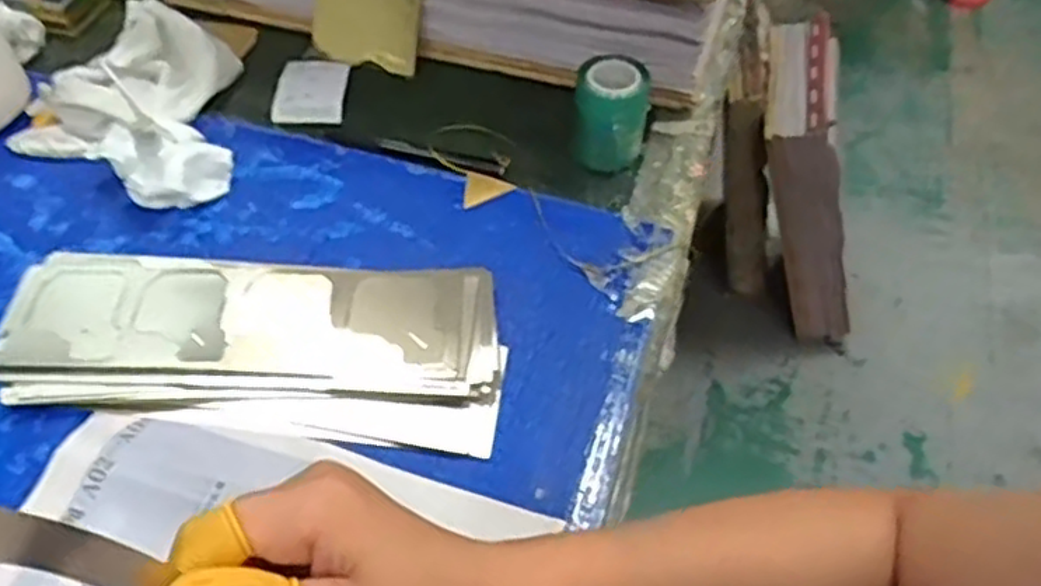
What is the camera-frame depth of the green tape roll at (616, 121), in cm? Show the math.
Opposite edges: (613, 54), (610, 174)
True size across the line of sight: about 8.3 cm
Size in pixels = sqrt((613 - 610)^2 + (174 - 54)^2) = 120 px
Focal length: about 840 px
Distance from the camera = focal length * true size / size in pixels = 840 * 8.3 / 120 = 58.1 cm
